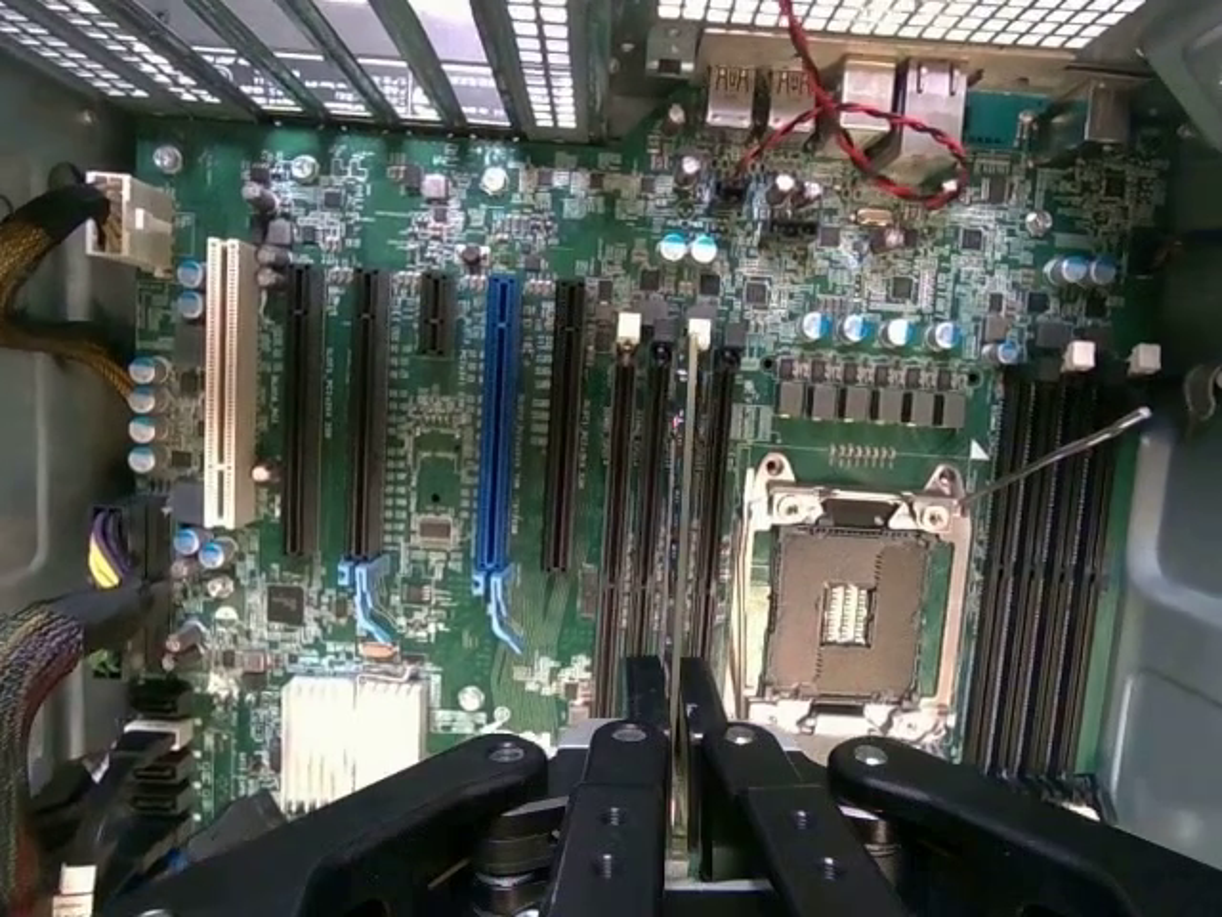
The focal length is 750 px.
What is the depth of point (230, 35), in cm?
17.2
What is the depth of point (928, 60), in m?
0.200
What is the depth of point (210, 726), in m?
0.247
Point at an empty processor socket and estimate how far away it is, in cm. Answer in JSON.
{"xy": [850, 602], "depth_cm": 24.4}
